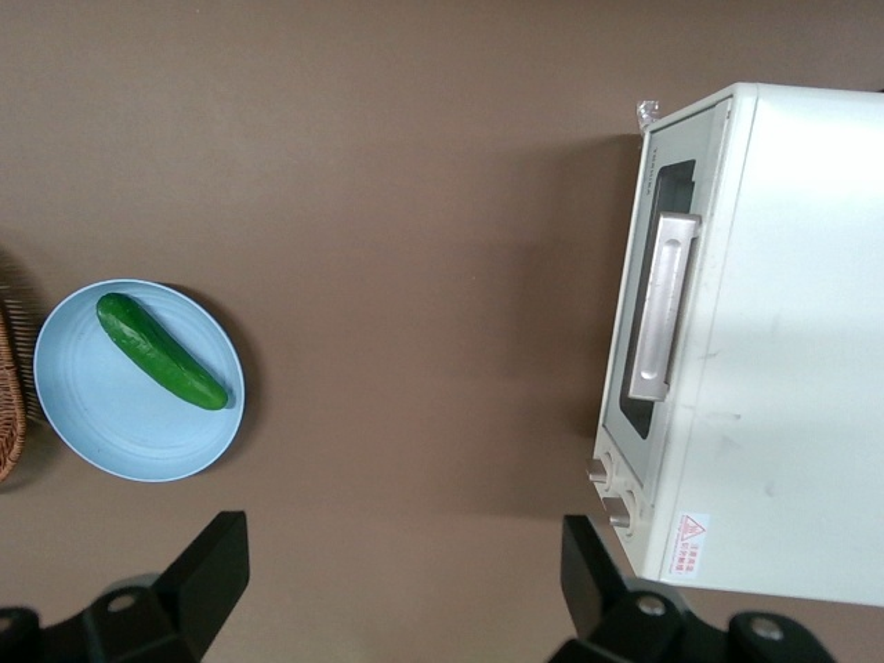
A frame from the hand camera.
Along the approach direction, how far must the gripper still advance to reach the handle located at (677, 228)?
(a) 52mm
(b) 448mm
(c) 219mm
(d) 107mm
(c)
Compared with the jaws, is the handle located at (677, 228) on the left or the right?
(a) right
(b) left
(a)
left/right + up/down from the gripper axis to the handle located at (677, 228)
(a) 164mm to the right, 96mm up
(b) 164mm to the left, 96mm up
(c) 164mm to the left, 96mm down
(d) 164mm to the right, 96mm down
(a)
